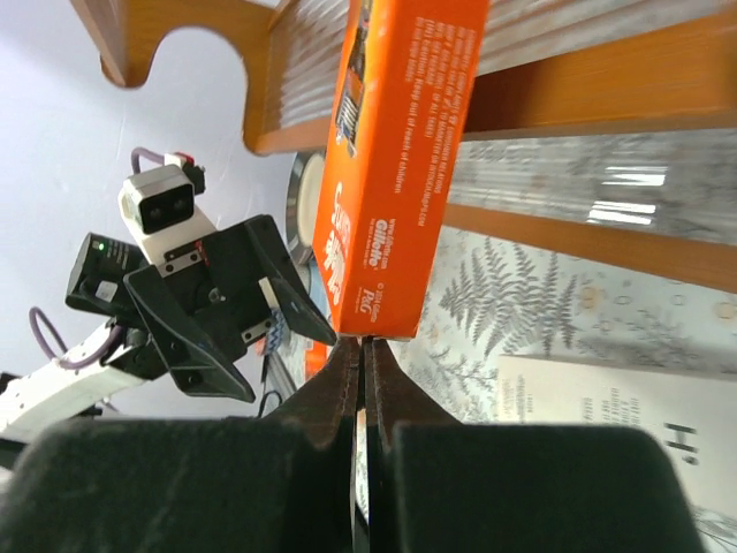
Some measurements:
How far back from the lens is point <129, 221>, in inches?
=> It's 13.3 inches away.
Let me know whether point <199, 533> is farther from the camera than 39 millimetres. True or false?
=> false
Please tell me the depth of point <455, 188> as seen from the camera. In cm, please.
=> Close to 42.8 centimetres.
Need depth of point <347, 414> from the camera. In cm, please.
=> About 8.1 centimetres from the camera.
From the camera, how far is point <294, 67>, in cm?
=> 41.7 centimetres, roughly.
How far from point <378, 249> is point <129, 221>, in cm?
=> That's roughly 28.0 centimetres.
